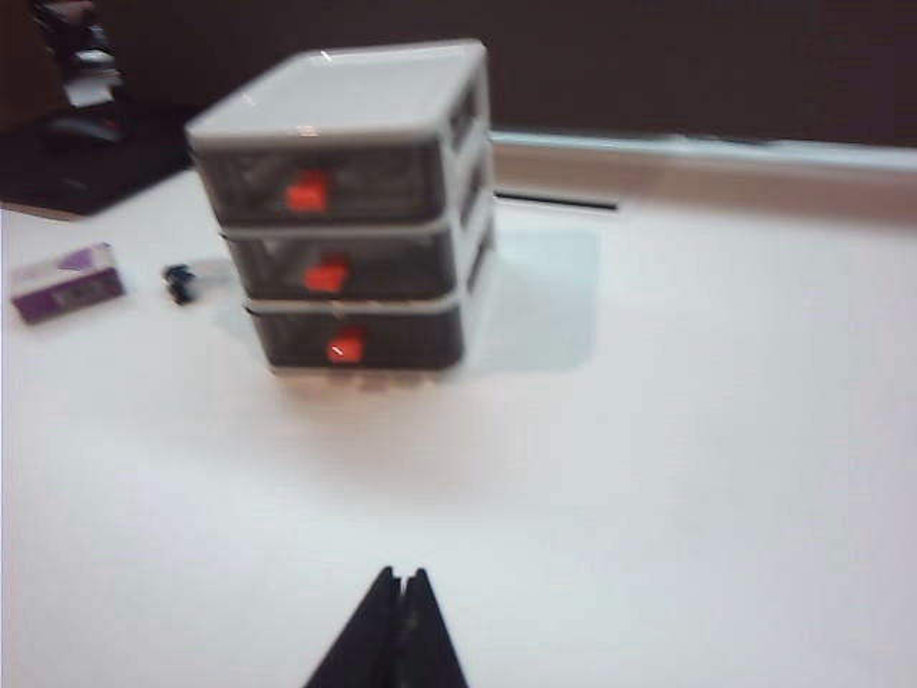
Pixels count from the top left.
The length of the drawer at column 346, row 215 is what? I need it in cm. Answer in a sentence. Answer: I'd put the drawer at column 346, row 215 at 12cm.
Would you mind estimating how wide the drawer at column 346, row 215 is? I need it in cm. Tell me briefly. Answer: Something like 4cm.
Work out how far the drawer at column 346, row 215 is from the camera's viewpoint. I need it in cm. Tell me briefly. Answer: Roughly 34cm from the viewpoint.
